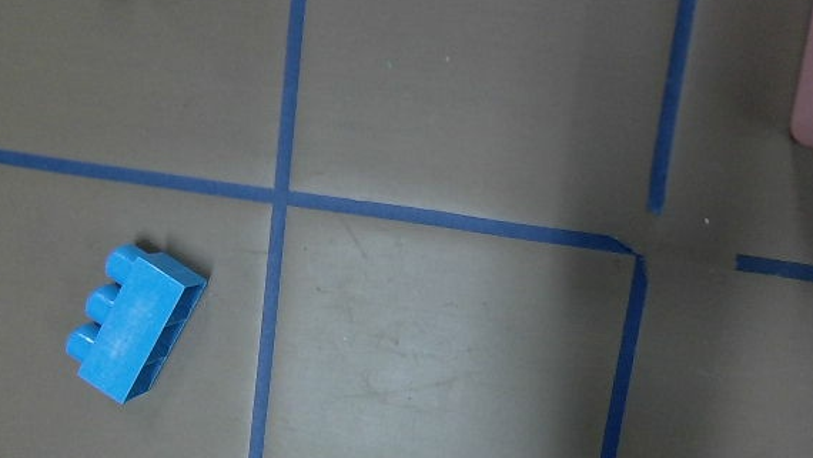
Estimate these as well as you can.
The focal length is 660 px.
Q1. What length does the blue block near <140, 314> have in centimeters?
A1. 9.9

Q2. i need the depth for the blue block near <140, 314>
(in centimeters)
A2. 43.0

